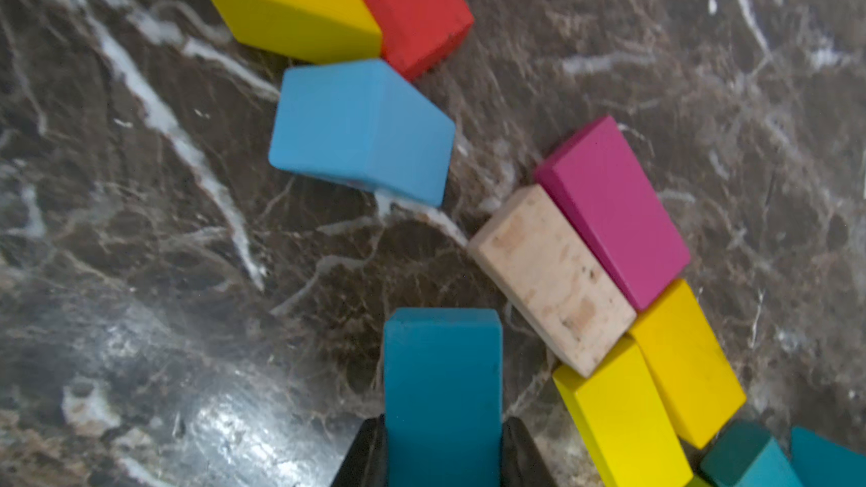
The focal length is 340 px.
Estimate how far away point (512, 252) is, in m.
0.110
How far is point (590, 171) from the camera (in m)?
0.115
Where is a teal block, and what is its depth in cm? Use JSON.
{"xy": [747, 468], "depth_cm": 14.0}
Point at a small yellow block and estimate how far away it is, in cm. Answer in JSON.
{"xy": [615, 407], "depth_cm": 12.2}
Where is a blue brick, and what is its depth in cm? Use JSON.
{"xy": [361, 134], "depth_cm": 8.5}
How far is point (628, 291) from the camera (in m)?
0.122
